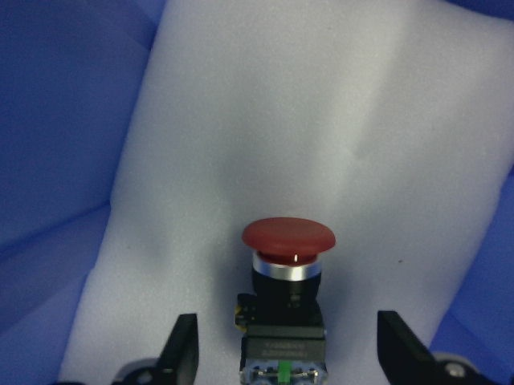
the red button near (289, 237) depth value (cm): 16
tool-frame planar TCP move to the red button near (289, 237) (cm): right: 0 and up: 4
